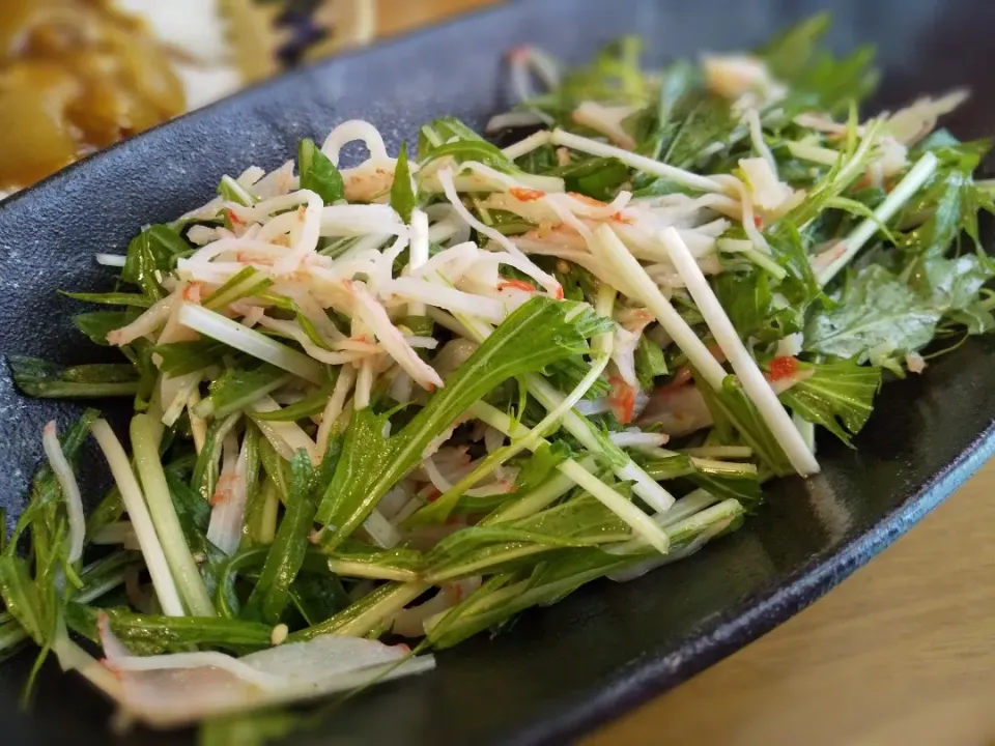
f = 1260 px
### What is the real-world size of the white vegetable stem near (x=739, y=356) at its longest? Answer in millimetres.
approx. 46 millimetres

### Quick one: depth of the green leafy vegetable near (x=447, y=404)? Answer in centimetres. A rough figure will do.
approx. 19 centimetres

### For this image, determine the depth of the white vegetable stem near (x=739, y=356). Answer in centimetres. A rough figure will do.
approx. 20 centimetres

